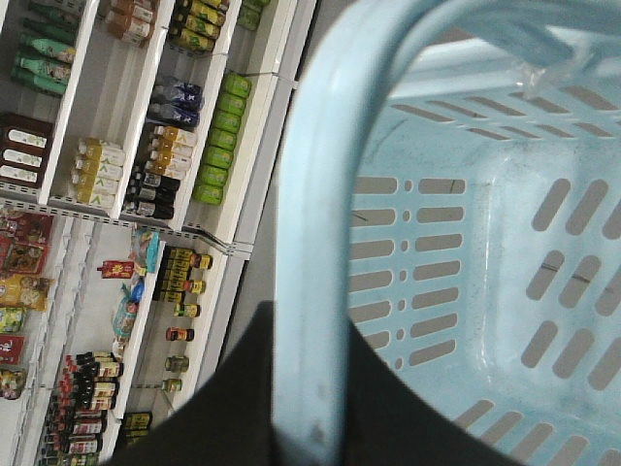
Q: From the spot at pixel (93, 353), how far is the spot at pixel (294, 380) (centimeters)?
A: 265.0 centimetres.
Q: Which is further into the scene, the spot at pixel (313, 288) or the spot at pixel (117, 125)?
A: The spot at pixel (117, 125).
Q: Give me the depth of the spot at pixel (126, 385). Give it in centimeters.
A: 228.7 centimetres.
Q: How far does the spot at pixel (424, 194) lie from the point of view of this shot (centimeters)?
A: 29.2 centimetres.
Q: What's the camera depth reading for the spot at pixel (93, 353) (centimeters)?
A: 242.1 centimetres.
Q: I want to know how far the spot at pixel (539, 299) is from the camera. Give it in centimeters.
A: 29.3 centimetres.
